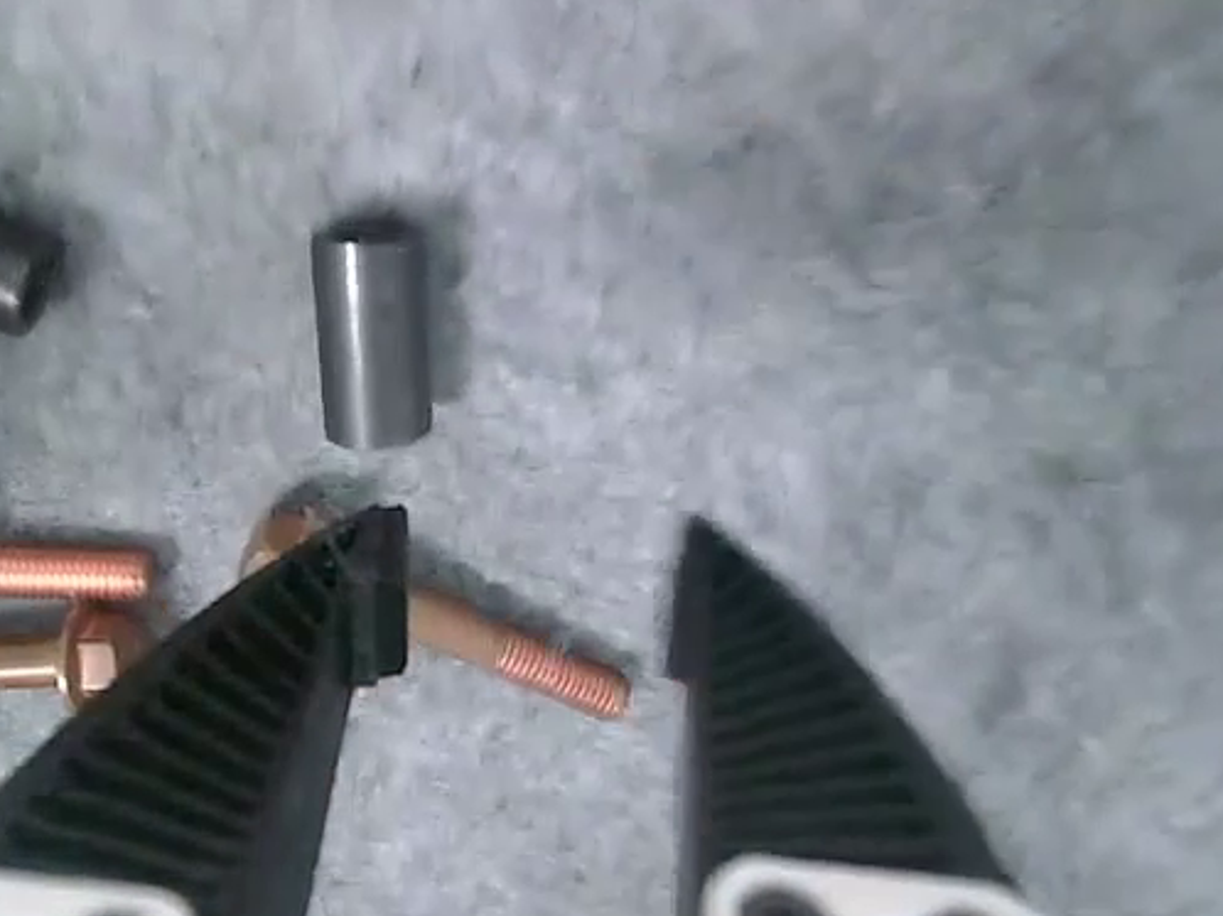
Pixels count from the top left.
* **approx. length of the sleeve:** 4 centimeters
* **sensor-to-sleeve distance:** 17 centimeters
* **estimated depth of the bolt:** 20 centimeters
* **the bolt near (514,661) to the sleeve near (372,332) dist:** 7 centimeters
